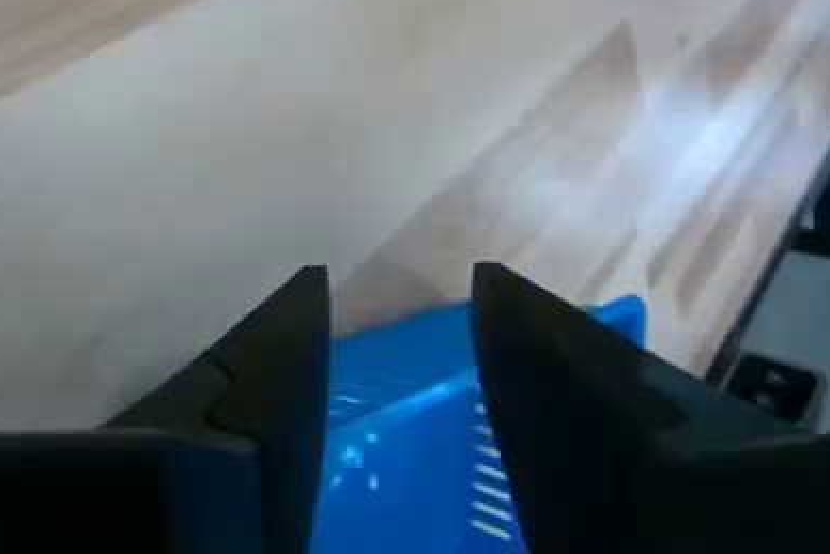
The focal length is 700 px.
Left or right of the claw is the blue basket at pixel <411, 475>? right
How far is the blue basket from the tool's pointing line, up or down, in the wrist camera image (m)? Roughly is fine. down by 0.11
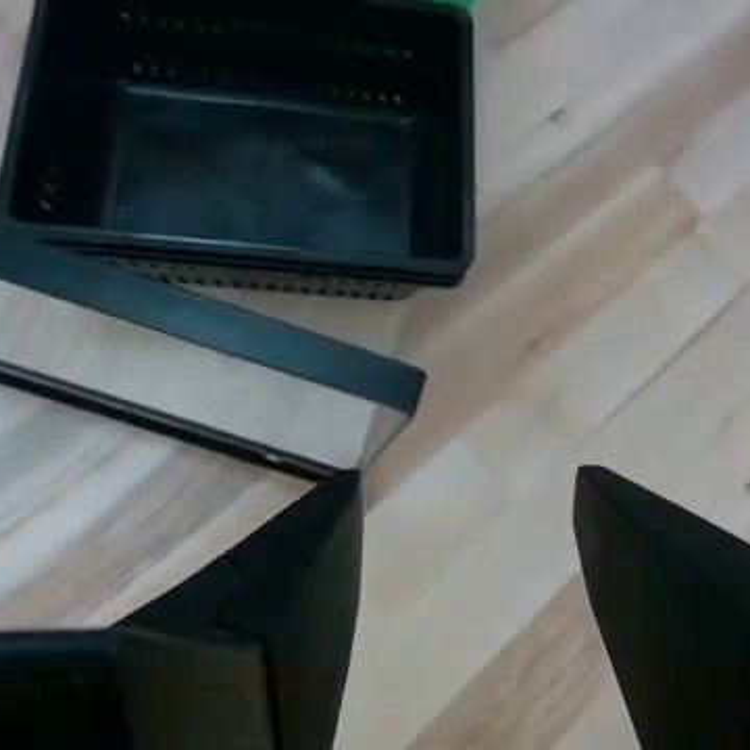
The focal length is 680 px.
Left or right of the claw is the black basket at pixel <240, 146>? left
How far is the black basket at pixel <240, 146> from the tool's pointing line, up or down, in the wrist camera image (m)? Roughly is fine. up by 0.05
